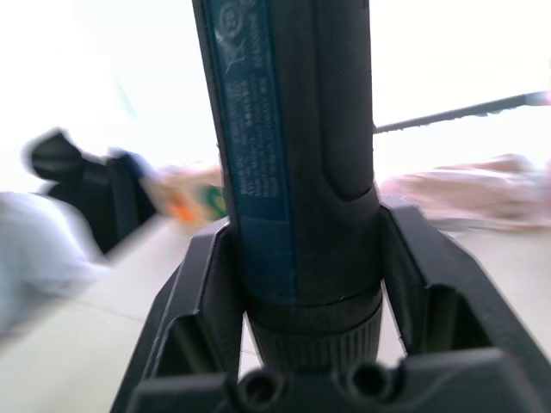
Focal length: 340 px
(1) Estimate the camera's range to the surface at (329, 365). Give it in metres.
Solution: 0.080 m
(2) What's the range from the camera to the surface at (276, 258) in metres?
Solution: 0.073 m
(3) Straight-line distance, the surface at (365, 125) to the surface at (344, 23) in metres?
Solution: 0.019 m
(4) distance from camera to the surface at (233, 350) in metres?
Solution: 0.071 m
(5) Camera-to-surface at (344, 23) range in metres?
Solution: 0.060 m
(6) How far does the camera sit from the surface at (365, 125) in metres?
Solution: 0.068 m
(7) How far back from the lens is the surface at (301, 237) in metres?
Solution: 0.070 m
